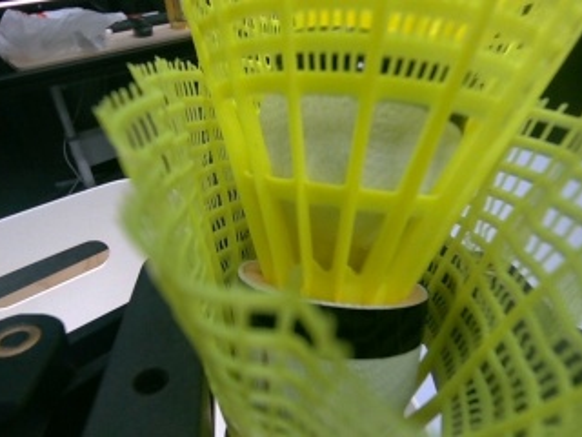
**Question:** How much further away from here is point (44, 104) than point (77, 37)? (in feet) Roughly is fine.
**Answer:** 1

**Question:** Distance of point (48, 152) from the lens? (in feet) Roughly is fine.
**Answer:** 5

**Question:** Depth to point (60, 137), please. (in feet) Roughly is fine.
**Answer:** 5

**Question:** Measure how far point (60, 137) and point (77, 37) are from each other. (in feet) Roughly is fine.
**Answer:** 2

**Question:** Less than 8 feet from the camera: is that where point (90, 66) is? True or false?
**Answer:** True.

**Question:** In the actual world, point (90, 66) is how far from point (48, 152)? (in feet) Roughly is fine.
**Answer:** 2

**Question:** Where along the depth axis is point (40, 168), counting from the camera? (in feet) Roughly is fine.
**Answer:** 5

